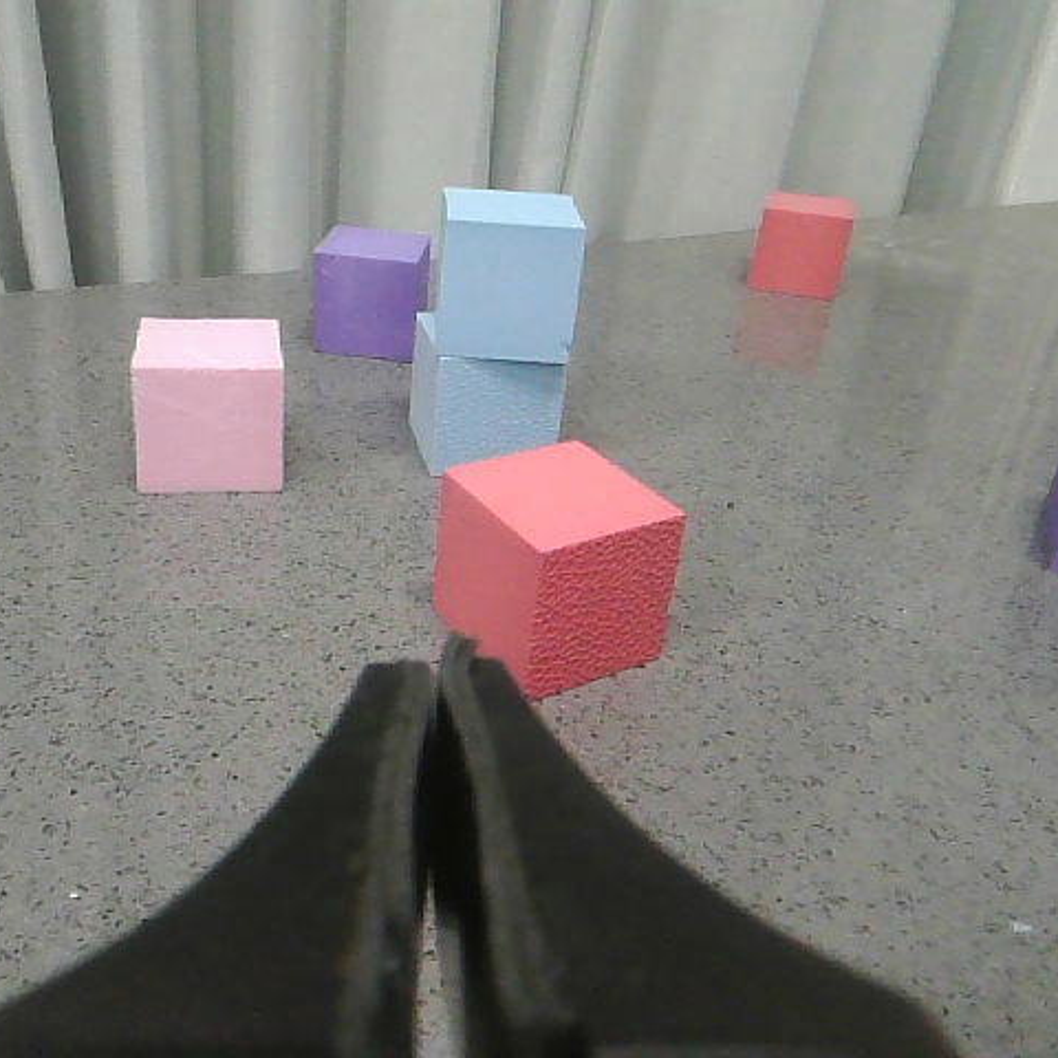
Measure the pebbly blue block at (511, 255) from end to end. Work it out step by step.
Physical size ≈ 7.4 cm
Opposite edges: (505, 358), (516, 193)
Size in the image = √((516 − 505)² + (358 − 193)²) = 165 px
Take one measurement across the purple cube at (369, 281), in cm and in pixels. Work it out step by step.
Physical size ≈ 7.5 cm
Opposite edges: (362, 356), (375, 229)
Size in the image = √((375 − 362)² + (356 − 229)²) = 128 px
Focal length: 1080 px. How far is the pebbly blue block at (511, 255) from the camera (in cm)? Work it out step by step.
Depth = focal length × physical size / size in the image = 1080 × 7.4 / 165 = 48.4 cm
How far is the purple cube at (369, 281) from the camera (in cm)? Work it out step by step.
Depth = focal length × physical size / size in the image = 1080 × 7.5 / 128 = 63.3 cm
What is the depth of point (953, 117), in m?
1.05
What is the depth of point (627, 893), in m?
0.07
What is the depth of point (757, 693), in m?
0.37
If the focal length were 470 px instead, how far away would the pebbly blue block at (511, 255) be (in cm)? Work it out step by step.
Depth = focal length × physical size / size in the image = 470 × 7.4 / 165 = 21.1 cm
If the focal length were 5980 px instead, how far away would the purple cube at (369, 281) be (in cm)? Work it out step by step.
Depth = focal length × physical size / size in the image = 5980 × 7.5 / 128 = 350.4 cm
